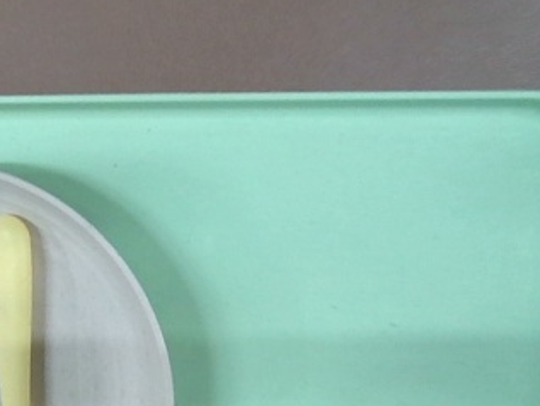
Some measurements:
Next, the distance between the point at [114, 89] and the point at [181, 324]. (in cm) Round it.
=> I'd say 11 cm.
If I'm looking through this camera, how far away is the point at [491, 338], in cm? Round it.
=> 29 cm.
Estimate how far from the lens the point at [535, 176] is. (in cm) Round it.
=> 29 cm or so.
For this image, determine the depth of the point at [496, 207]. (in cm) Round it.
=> Looks like 29 cm.
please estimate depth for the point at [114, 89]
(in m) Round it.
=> Looks like 0.28 m.
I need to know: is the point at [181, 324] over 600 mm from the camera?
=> no
